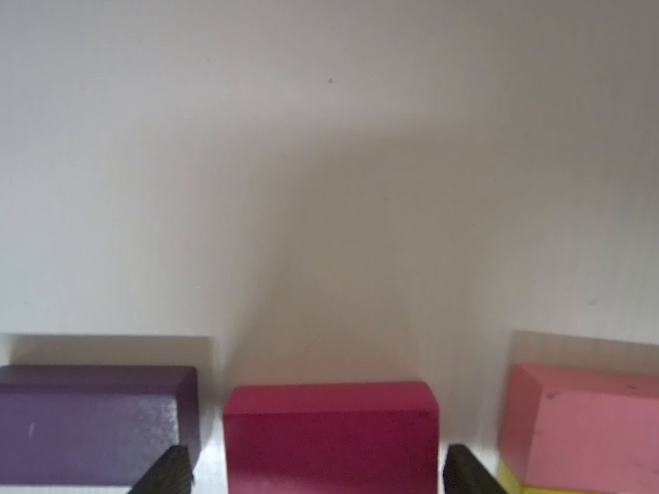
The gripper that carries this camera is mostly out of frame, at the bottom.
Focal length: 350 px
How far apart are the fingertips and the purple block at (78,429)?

My estimate: 66 mm.

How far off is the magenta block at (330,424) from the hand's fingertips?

The fingertips are 14 mm from the magenta block at (330,424).

